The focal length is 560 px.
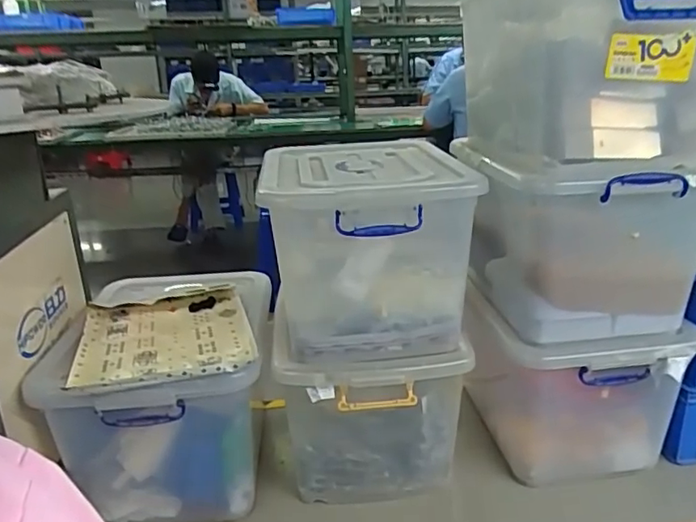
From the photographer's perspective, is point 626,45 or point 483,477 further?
point 483,477

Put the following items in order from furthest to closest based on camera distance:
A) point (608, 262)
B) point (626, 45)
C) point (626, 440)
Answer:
1. point (626, 440)
2. point (608, 262)
3. point (626, 45)

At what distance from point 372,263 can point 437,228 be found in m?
0.196

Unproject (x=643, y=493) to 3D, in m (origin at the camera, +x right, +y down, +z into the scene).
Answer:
(0.778, 0.612, 1.455)

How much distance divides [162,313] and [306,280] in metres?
0.458

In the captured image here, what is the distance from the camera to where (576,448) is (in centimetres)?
144.1

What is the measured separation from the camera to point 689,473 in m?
1.467

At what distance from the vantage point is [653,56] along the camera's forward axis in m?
1.089

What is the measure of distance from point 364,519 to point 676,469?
0.864 meters

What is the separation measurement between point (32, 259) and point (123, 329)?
0.286 m

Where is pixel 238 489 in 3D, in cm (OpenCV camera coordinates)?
(-25.9, 54.4, 135.5)

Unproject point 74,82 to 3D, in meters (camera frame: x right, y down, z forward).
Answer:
(-0.617, -0.405, 1.303)

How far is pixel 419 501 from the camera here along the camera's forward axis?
5.185 ft

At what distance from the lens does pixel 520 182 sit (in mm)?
1174

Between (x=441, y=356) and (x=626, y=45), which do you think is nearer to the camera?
(x=626, y=45)

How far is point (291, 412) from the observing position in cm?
176.4

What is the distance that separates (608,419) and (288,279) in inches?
34.02

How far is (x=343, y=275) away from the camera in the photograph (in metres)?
1.224

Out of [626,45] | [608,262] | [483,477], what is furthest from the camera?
[483,477]

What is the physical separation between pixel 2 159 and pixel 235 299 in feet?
2.095

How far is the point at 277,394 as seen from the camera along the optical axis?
1.772 metres

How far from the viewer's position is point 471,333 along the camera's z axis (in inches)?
58.91
